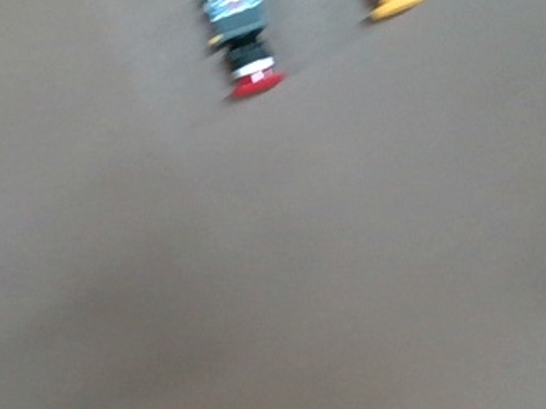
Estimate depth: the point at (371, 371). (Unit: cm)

53.5 cm.

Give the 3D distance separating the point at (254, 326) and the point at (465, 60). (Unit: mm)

254 mm.

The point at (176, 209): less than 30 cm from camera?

No.

